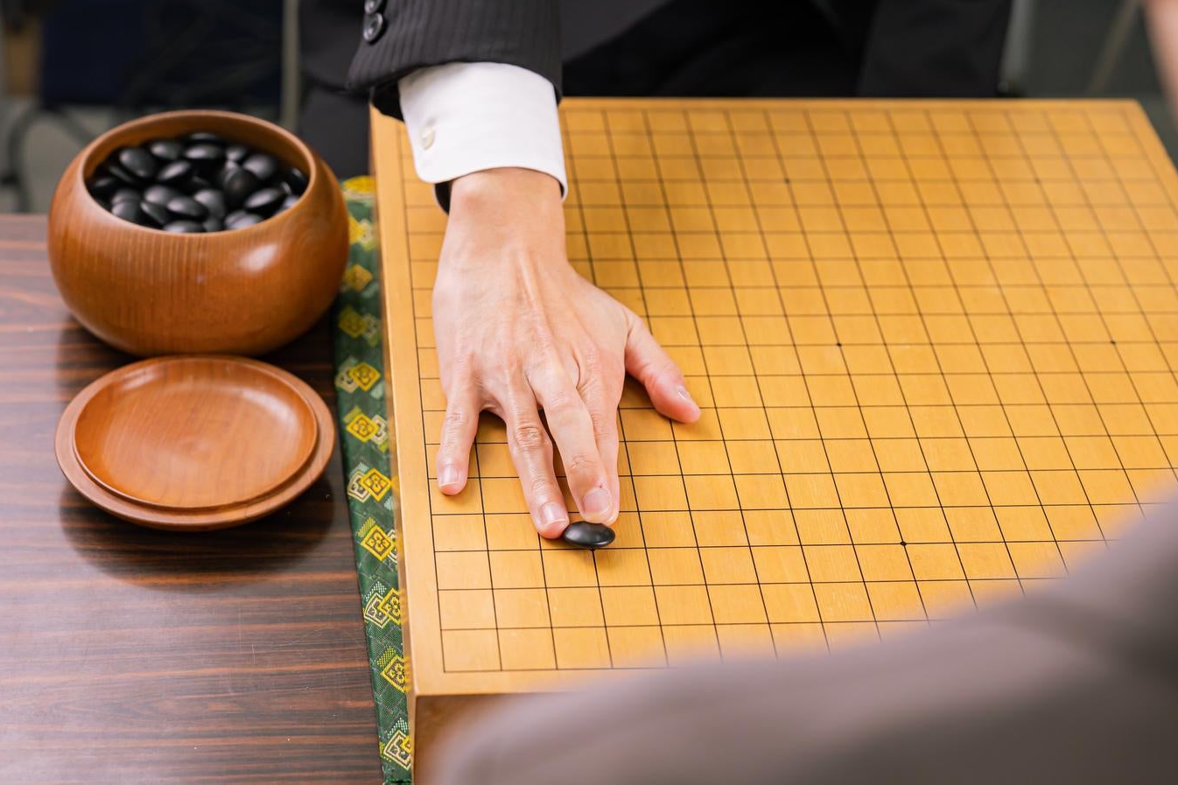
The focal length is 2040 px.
Q: how far away is the spot at pixel (1113, 510) from the camera in this shot
(a) 30.9 centimetres
(b) 53.3 centimetres
(c) 158.5 centimetres
(d) 91.9 centimetres
A: (d)
Q: The spot at pixel (708, 503) is less than 200 centimetres from camera, true?
(a) Yes
(b) No
A: (a)
Q: What's the z-distance of the wooden go bowl from the camera?
(a) 337.3 centimetres
(b) 95.0 centimetres
(c) 179.0 centimetres
A: (b)
